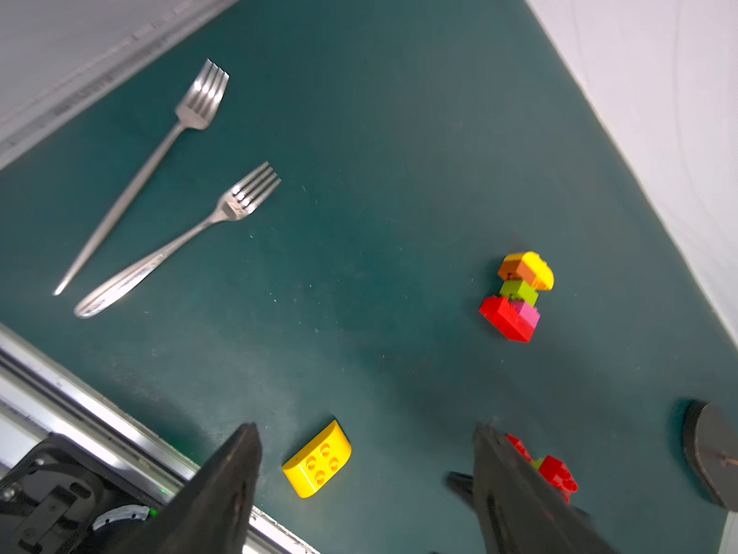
Which one's closer to my fingers, the fork seen at [239, 201] or the lime green brick seen at [517, 290]? The fork
